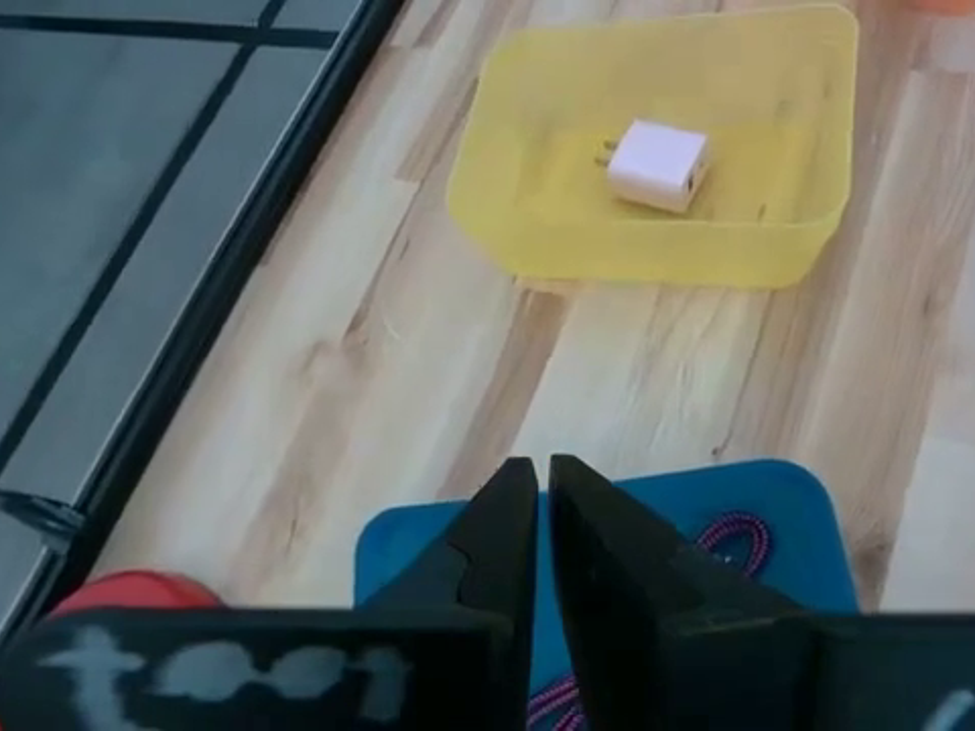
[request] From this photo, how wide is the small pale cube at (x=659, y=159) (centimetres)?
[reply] Approximately 4.9 cm.
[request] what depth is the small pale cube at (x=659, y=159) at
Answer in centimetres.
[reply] Approximately 35.9 cm.
